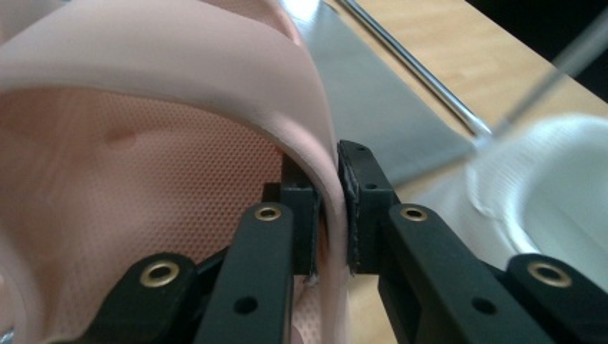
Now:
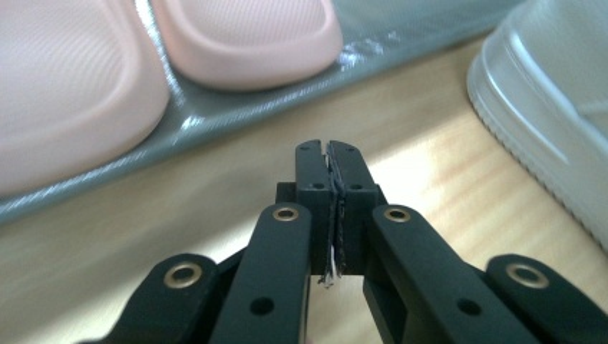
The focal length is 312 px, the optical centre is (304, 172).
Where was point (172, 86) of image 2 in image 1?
hidden
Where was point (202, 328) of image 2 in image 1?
on the gripper
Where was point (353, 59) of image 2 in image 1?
hidden
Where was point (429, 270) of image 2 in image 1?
on the gripper
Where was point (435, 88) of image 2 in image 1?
hidden
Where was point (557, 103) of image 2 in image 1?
hidden
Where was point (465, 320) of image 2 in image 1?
on the gripper
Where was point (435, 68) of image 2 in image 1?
hidden
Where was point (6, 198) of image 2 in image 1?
out of view
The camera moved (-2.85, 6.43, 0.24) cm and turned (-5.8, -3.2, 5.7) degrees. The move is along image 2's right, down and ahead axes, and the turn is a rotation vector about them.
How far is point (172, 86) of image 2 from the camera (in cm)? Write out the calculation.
Match in image 1: hidden, so can't triangulate
Estimated depth ≈ 15.0 cm
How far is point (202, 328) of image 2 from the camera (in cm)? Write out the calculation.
Match in image 1: it moves with the camera, so can't triangulate
Estimated depth ≈ 5.1 cm
